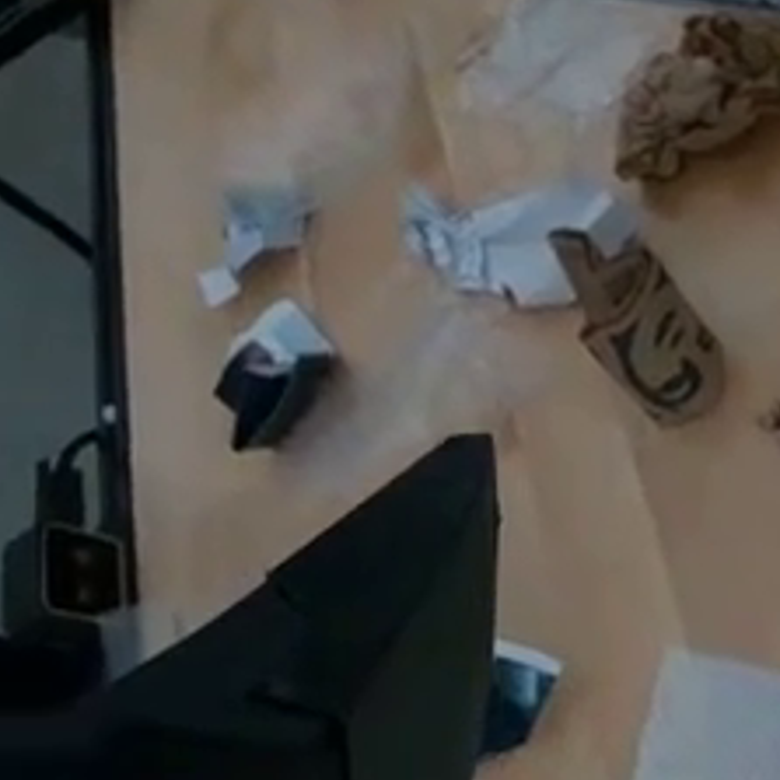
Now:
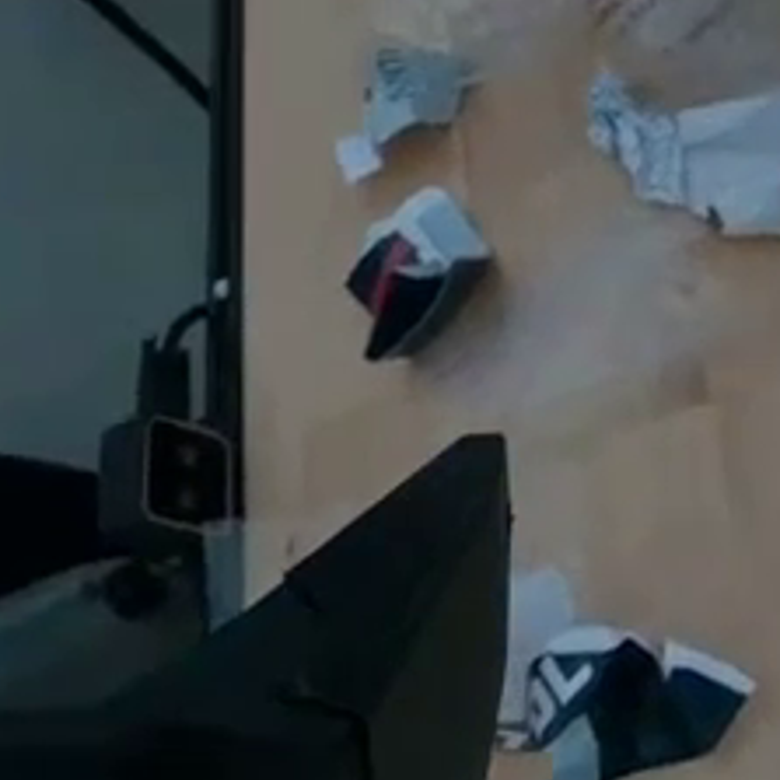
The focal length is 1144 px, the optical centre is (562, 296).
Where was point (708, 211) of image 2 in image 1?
[503, 289]
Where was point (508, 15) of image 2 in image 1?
[339, 152]
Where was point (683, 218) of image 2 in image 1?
[487, 299]
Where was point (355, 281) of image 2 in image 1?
[221, 388]
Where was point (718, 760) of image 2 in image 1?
[544, 740]
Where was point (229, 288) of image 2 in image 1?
[116, 413]
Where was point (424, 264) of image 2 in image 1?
[277, 364]
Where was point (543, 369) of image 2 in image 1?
[383, 439]
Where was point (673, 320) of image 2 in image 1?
[484, 384]
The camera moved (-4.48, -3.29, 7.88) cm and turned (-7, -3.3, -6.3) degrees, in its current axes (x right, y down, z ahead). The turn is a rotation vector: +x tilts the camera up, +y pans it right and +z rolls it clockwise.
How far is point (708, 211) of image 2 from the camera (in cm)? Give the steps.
In image 1: (503, 289)
Lens distortion: small
With the camera's turn undone = (503, 289) rotated by (7, 3.3, 6.3) degrees = (578, 146)
Parallax in x = 578 - 708 = -130 px
Pixels from centre = 578 - 562 = 16 px
Depth = (focal length × move right - pixels from centre × move ahead) / parallax = (1144 × (-4.48) - 16 × 7.88) / (-130) = (-5125.12 - 126.08) / (-130) = -5251.2 / (-130) = 40.4 cm
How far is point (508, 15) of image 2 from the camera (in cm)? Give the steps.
In image 1: (339, 152)
Lens distortion: small
With the camera's turn undone = (339, 152) rotated by (7, 3.3, 6.3) degrees = (427, -11)
Parallax in x = 427 - 508 = -81 px
Pixels from centre = 427 - 562 = -135 px
Depth = (focal length × move right - pixels from centre × move ahead) / parallax = (1144 × (-4.48) - (-135) × 7.88) / (-81) = (-5125.12 - (-1063.8)) / (-81) = -4061.32 / (-81) = 50.1 cm
